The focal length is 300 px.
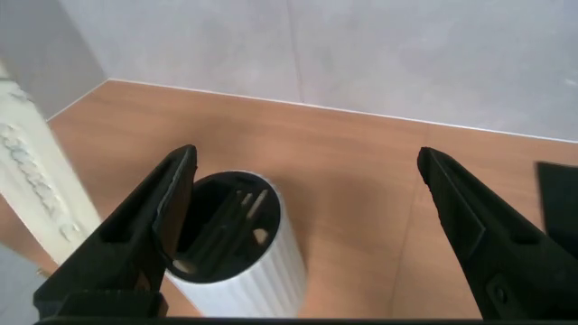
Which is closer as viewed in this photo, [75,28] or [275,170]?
[275,170]

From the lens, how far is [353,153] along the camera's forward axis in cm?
65.3

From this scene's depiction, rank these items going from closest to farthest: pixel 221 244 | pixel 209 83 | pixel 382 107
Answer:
1. pixel 221 244
2. pixel 382 107
3. pixel 209 83

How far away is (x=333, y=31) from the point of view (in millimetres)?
577

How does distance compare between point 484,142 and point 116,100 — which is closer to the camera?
point 484,142

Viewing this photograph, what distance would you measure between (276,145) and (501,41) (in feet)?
1.534

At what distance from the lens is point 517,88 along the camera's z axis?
503 millimetres

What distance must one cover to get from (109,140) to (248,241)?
0.763 metres

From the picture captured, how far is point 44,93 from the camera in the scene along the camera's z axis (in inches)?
35.69

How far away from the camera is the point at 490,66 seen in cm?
49.8

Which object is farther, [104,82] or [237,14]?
[104,82]

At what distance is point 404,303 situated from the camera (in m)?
0.426

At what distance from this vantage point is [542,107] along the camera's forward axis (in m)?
0.507

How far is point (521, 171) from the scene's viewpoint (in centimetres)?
53.1

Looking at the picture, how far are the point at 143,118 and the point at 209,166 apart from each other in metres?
0.371

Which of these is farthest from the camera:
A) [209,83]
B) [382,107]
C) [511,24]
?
[209,83]

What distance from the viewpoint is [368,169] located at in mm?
614

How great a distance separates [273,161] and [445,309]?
42.6 cm

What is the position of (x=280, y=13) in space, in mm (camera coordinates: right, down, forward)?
(-16, -303, 603)

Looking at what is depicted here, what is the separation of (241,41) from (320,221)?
44.8cm

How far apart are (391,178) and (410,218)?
0.310 feet

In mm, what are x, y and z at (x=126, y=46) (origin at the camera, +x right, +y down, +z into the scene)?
(-488, -352, 895)

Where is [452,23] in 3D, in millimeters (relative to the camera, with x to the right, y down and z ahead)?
(267, -227, 481)
